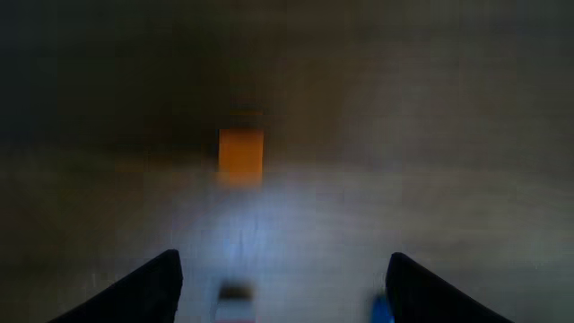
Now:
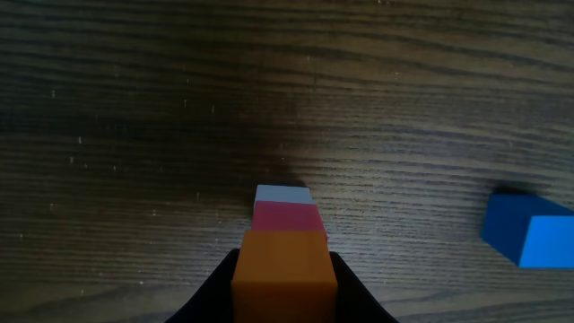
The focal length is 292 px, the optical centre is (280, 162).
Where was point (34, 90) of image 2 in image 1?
[64, 237]
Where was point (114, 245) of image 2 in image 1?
out of view
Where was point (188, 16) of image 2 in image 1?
[175, 190]
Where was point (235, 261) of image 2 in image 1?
on the gripper
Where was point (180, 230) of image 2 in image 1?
out of view
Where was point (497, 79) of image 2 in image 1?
[373, 223]
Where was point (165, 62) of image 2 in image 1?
[158, 218]
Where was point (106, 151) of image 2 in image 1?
[112, 276]
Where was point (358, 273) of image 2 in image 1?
out of view
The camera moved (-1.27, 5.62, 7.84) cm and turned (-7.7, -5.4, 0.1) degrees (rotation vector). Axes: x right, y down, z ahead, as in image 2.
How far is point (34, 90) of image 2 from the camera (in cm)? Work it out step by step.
In image 1: (64, 237)
Lens distortion: small
Without the rotation = (64, 237) rotated by (7.7, 5.4, -0.1) degrees = (108, 193)
Shift in y = 193 - 90 = 103 px
Pixels from centre = 193 - 162 = 31 px
Depth = (focal length * move down - pixels from centre * move ahead) / shift = (292 * 5.62 - 31 * 7.84) / 103 = (1641.04 - 243.04) / 103 = 1398 / 103 = 13.6 cm
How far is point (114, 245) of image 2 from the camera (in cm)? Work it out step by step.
In image 1: out of view, so can't triangulate
Depth ~ 15.2 cm
